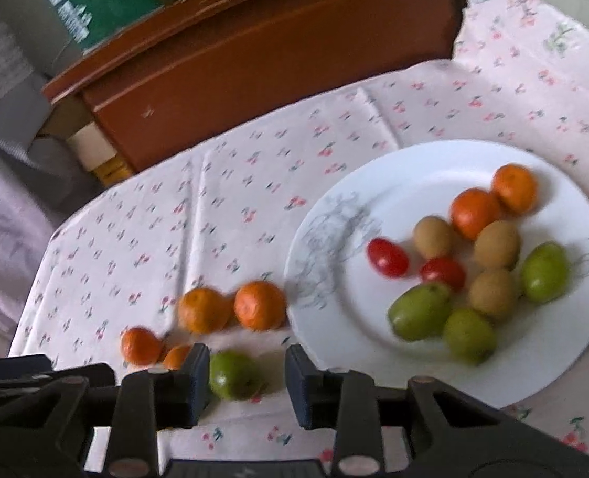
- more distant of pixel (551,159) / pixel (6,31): pixel (6,31)
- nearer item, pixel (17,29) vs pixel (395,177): pixel (395,177)
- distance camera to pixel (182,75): 39 centimetres
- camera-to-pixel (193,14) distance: 33 centimetres
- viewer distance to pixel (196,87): 40 centimetres
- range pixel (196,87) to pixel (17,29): 58 centimetres
